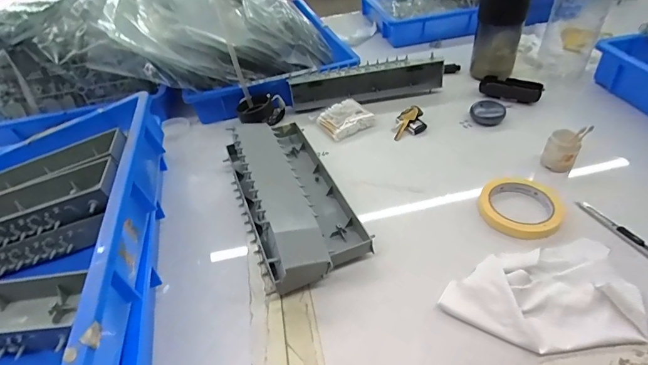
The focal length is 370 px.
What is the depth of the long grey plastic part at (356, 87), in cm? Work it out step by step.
Endpoints: (290, 93), (443, 70)
Physical size ≈ 31.1 cm
Size in pixels = √((443 − 290)² + (93 − 70)²) = 155 px
Depth = focal length × physical size / size in pixels = 370 × 31.1 / 155 = 74.2 cm
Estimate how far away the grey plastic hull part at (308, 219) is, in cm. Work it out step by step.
Endpoints: (260, 123), (306, 285)
Physical size ≈ 24.6 cm
Size in pixels = √((306 − 260)² + (285 − 123)²) = 168 px
Depth = focal length × physical size / size in pixels = 370 × 24.6 / 168 = 54.2 cm
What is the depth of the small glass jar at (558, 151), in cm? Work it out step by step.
Endpoints: (570, 130), (552, 171)
Physical size ≈ 6.8 cm
Size in pixels = √((570 − 552)² + (171 − 130)²) = 45 px
Depth = focal length × physical size / size in pixels = 370 × 6.8 / 45 = 55.9 cm
